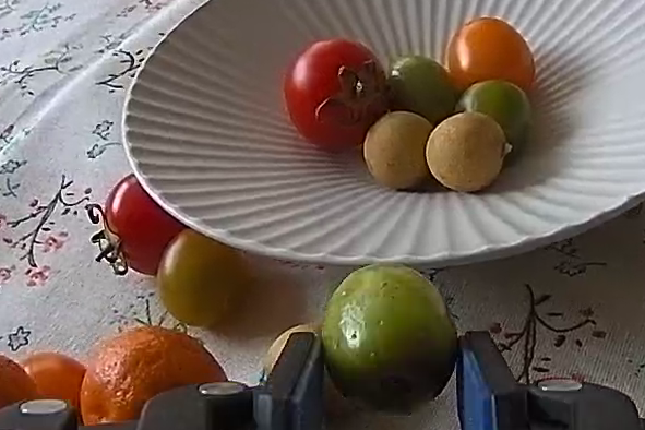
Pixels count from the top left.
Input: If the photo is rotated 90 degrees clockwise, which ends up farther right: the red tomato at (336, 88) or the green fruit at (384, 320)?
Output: the red tomato
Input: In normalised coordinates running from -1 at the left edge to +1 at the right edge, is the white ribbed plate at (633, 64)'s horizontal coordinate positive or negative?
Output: positive
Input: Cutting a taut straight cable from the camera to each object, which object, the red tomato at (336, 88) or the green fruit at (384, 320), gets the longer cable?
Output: the red tomato
